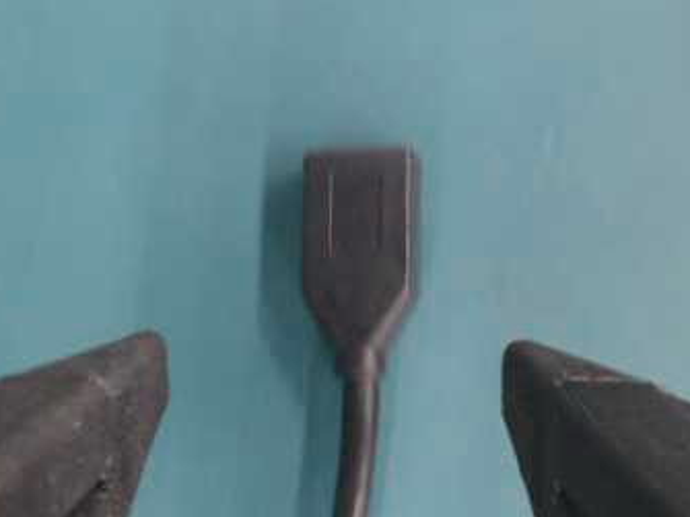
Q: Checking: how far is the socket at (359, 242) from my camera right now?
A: It's 19.5 cm away.
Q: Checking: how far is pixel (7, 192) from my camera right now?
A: It's 20.6 cm away.
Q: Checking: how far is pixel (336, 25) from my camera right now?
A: It's 20.7 cm away.
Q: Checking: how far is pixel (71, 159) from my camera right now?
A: It's 20.6 cm away.
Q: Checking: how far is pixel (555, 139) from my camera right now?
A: It's 20.5 cm away.
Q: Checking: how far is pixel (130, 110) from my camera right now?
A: It's 20.6 cm away.
